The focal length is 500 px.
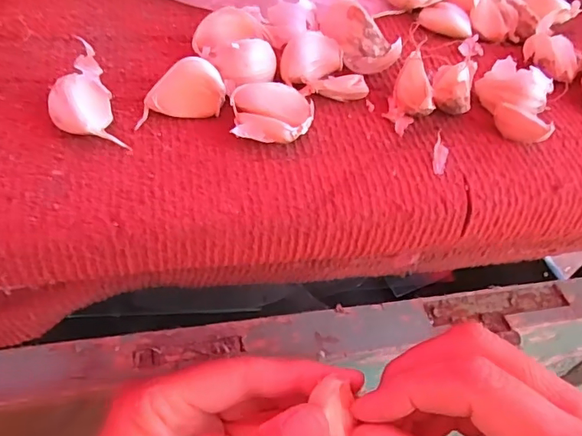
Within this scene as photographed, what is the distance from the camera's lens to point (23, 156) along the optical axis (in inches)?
6.96

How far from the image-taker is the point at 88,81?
0.620ft

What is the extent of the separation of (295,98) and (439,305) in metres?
0.164

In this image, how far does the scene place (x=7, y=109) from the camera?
7.54 inches

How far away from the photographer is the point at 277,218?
0.180m

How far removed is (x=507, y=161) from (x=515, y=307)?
0.129 m

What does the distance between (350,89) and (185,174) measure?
84 mm

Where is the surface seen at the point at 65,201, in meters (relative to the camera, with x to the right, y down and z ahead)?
(-0.077, -0.006, 0.167)

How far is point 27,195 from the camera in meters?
0.167

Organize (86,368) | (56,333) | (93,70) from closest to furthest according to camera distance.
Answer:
1. (93,70)
2. (86,368)
3. (56,333)

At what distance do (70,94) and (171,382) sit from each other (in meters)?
0.116

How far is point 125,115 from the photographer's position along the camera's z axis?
0.652ft

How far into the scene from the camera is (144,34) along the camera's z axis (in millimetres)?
235

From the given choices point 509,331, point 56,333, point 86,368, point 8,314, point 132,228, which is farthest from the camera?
point 56,333

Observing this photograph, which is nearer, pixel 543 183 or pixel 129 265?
pixel 129 265

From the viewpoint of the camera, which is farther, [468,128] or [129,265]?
[468,128]

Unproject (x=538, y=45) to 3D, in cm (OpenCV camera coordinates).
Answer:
(12.5, -8.7, 25.3)

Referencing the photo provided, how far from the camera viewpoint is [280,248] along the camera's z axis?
7.37 inches

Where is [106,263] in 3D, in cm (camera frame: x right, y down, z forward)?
(-6.5, 1.6, 17.2)

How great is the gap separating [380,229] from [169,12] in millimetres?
155

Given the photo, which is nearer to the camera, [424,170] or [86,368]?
[424,170]

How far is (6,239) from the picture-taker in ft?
0.523

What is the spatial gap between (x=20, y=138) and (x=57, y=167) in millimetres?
22
